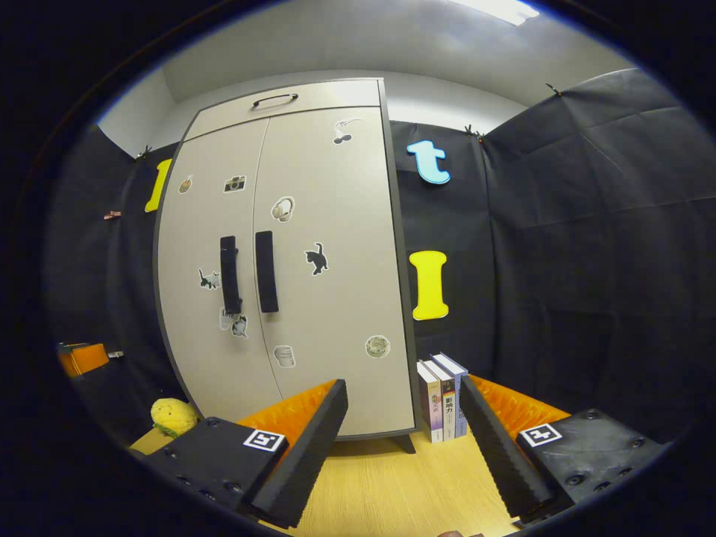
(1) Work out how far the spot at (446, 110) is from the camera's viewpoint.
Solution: I'd say 103.7 centimeters.
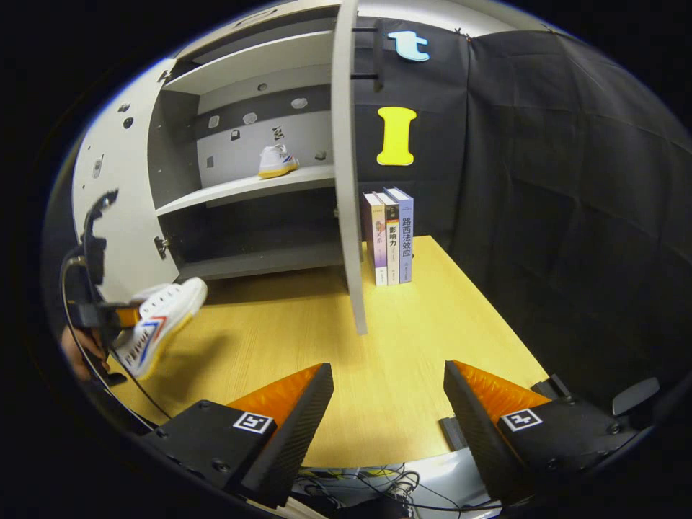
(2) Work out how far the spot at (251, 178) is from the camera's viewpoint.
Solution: I'd say 55.3 centimeters.
